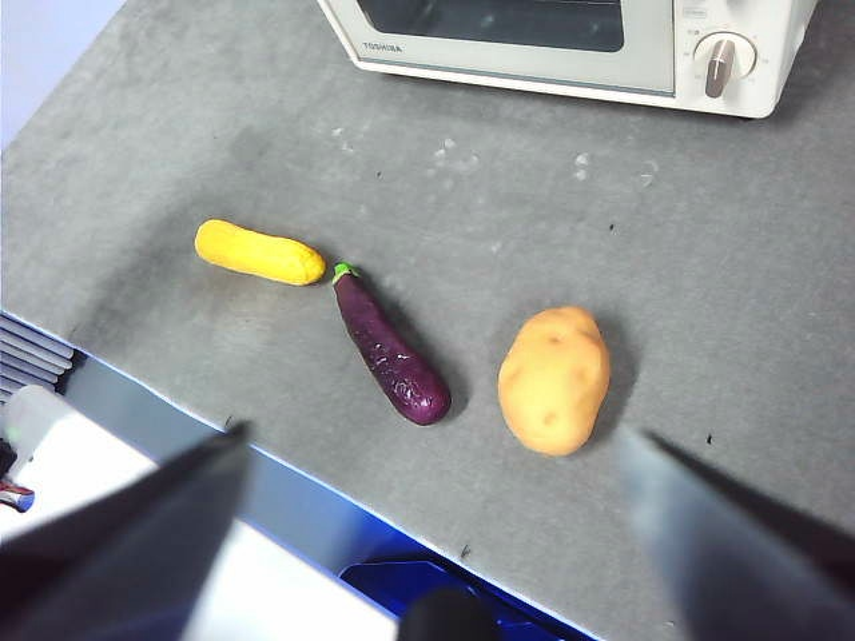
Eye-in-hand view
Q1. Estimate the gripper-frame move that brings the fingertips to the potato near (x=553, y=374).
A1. The gripper should go 0.067 m to the right, 0.083 m down and 0.195 m forward.

